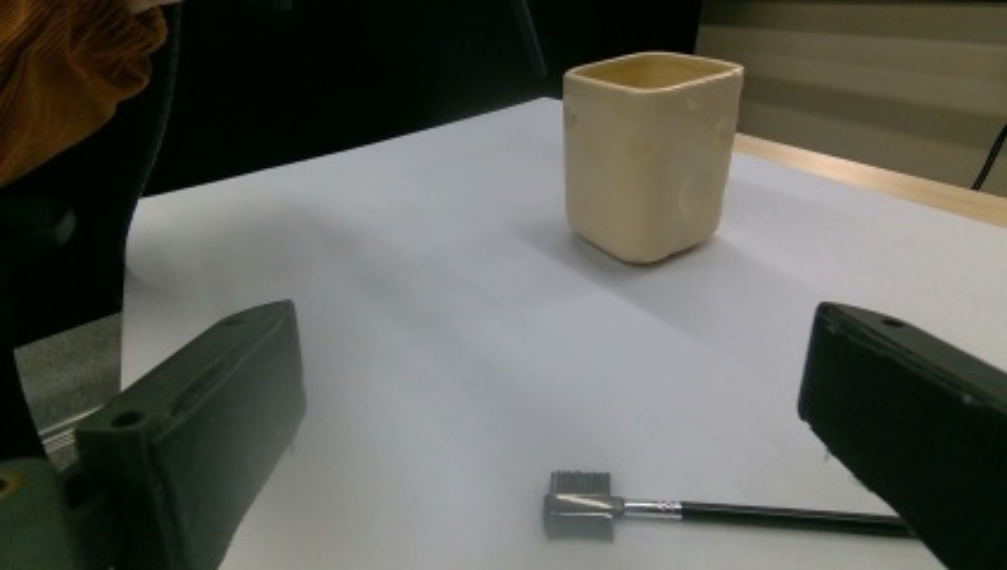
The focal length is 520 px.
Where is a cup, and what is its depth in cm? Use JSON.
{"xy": [649, 150], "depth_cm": 27.8}
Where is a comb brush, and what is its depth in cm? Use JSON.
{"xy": [713, 511], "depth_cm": 18.4}
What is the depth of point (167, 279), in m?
0.36
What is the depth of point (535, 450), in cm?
21.7
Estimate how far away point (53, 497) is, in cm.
4.8
